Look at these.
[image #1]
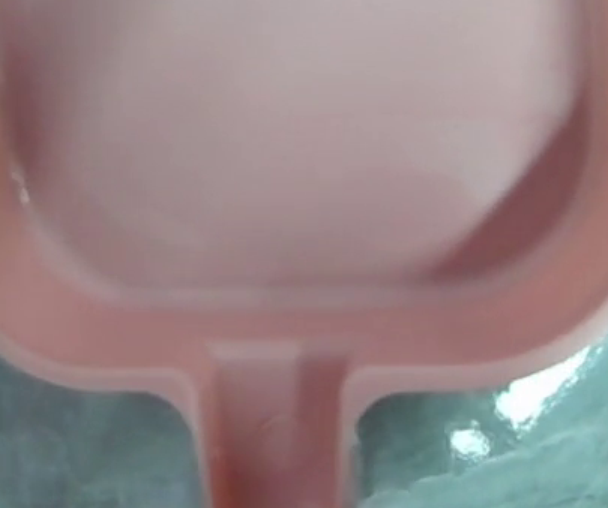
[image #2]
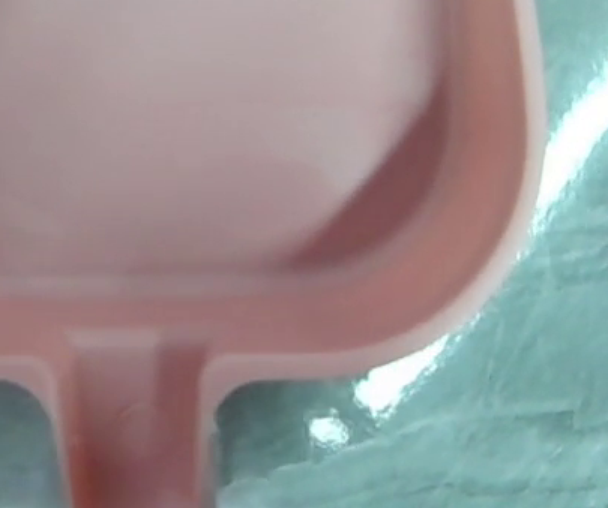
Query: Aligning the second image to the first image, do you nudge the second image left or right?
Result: right
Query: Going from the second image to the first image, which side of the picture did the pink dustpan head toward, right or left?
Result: right
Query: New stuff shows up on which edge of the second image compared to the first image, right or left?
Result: right
